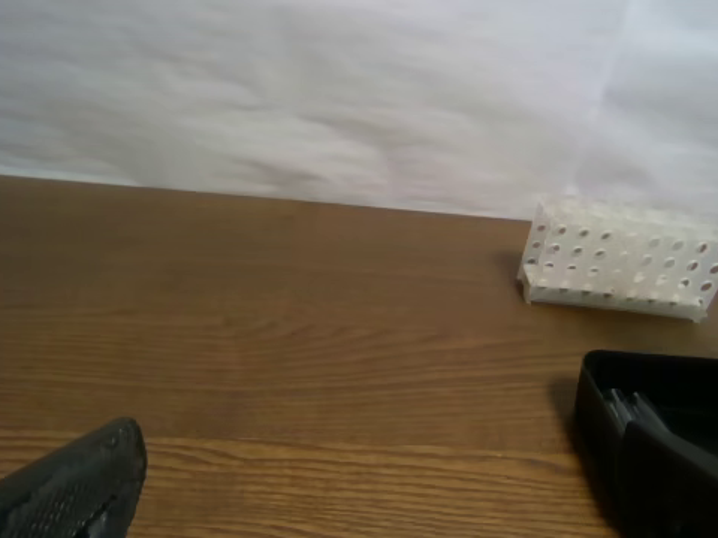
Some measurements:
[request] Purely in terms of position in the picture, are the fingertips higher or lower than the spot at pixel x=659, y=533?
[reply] In the picture, the fingertips appear higher than the spot at pixel x=659, y=533.
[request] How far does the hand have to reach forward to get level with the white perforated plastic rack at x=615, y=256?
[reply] Close to 36.1 centimetres.
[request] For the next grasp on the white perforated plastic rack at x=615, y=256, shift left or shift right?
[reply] Hmm, right.
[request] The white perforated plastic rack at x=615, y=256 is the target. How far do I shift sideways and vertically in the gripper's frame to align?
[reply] Shift 22.0 centimetres right and 12.0 centimetres down.
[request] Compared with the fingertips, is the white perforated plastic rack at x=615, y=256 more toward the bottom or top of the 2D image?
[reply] The white perforated plastic rack at x=615, y=256 is closer to the top edge than the fingertips.
